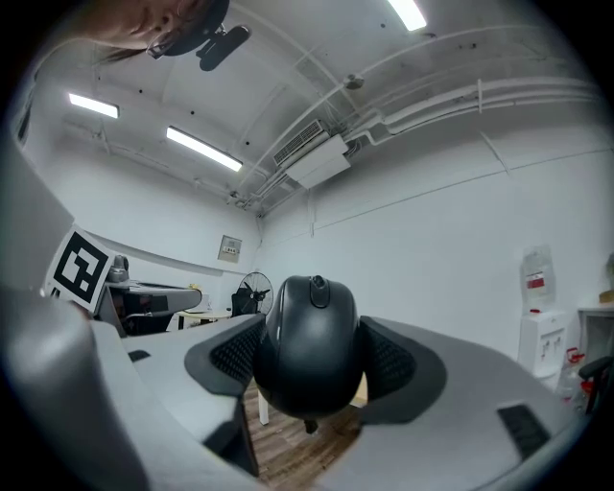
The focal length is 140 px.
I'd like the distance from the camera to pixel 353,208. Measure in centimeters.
around 184.1 cm
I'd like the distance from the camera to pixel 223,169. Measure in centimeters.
around 227.0 cm
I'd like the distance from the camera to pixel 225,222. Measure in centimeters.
around 287.5 cm
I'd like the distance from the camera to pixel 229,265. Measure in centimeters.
around 279.8 cm
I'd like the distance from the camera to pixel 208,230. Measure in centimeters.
around 257.9 cm
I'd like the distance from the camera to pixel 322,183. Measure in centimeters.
around 242.8 cm
